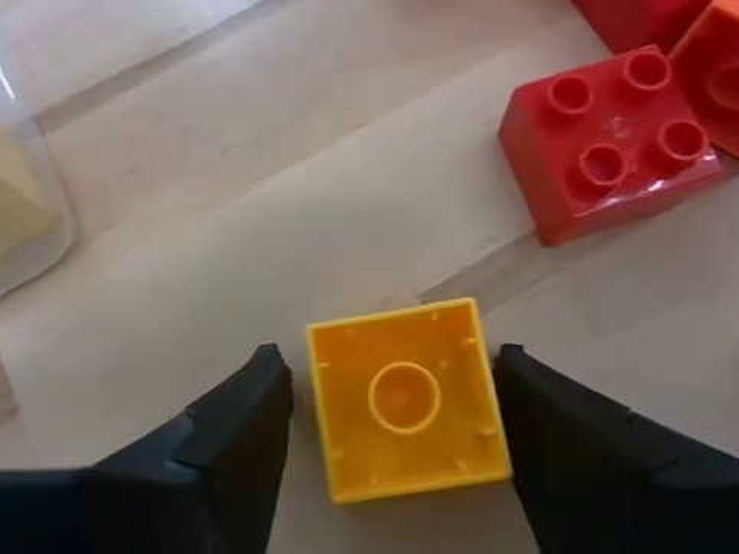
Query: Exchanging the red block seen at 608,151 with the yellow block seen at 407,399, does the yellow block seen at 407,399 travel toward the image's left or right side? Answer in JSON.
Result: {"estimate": "right"}
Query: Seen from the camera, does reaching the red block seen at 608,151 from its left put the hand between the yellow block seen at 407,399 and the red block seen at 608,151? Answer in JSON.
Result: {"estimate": "yes"}
